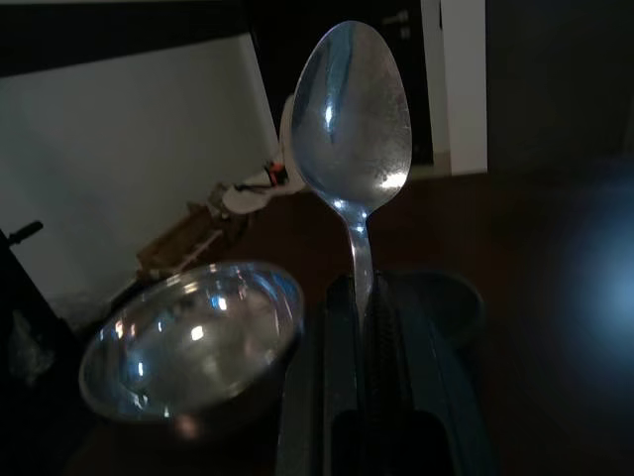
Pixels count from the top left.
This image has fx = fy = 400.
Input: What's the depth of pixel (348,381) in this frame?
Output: Estimated at 0.070 meters.
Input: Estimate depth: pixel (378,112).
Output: Somewhere near 0.126 meters.
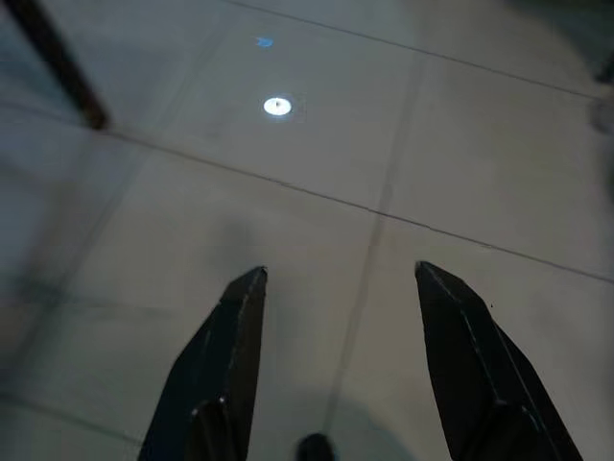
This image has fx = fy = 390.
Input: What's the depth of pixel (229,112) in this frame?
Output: Estimated at 0.933 meters.
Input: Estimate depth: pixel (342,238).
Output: Somewhere near 0.821 meters.
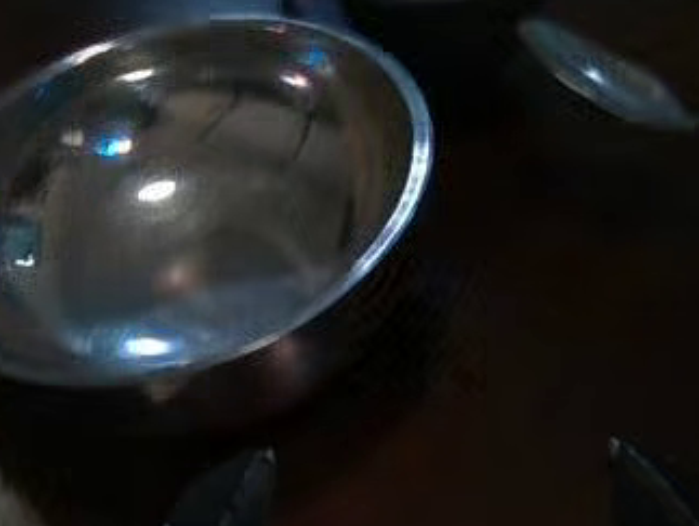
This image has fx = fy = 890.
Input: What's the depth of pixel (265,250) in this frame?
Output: Estimated at 0.340 meters.
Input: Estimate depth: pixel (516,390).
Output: Somewhere near 0.318 meters.
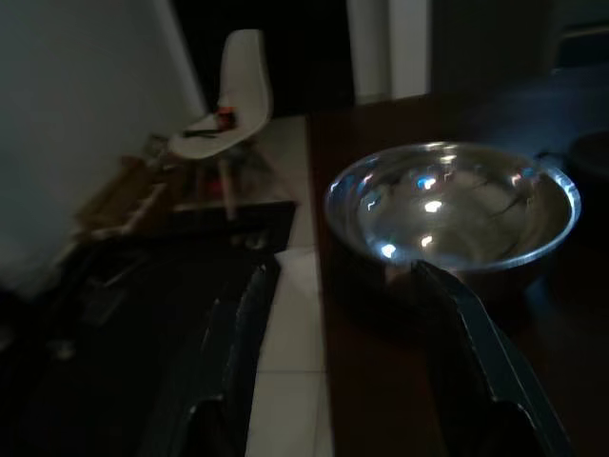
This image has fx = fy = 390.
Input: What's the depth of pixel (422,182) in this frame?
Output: Estimated at 0.313 meters.
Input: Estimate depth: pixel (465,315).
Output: Somewhere near 0.079 meters.
